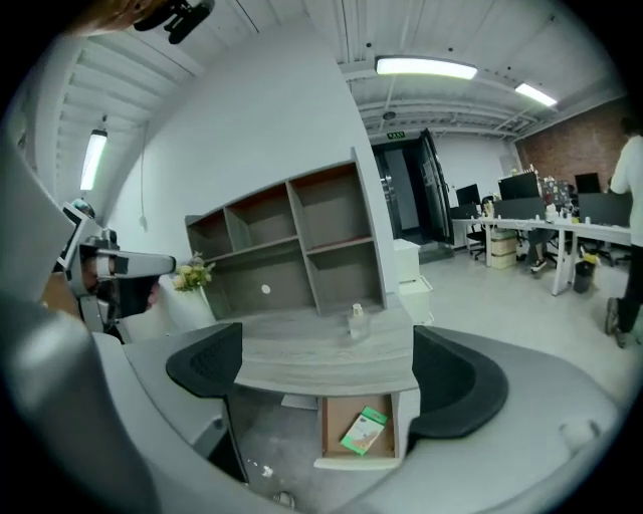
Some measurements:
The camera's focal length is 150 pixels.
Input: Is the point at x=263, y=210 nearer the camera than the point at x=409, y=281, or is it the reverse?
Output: The point at x=263, y=210 is closer to the camera.
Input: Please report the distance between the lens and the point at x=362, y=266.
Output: Roughly 0.64 m from the viewpoint.
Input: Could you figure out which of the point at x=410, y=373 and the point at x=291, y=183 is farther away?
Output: Probably the point at x=291, y=183.
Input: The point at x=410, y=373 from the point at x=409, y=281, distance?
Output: Close to 0.89 m.
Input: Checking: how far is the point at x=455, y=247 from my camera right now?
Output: Roughly 2.74 m.
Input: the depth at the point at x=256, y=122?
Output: The point at x=256, y=122 sits about 0.59 m away.
